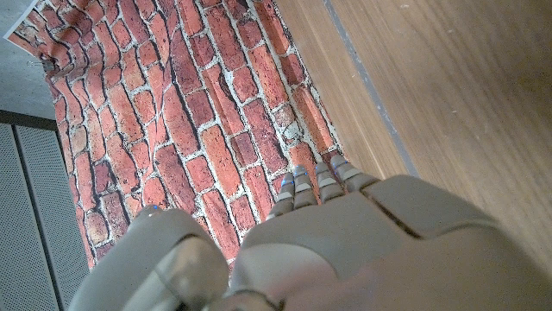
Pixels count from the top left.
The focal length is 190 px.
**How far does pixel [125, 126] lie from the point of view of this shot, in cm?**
61.1 centimeters

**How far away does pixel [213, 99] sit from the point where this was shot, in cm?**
53.5 centimeters

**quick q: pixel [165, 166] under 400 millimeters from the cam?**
nope

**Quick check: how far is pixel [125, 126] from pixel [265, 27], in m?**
0.517 meters

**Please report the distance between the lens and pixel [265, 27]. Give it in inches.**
21.8 inches

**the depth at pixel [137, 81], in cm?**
62.3 centimeters

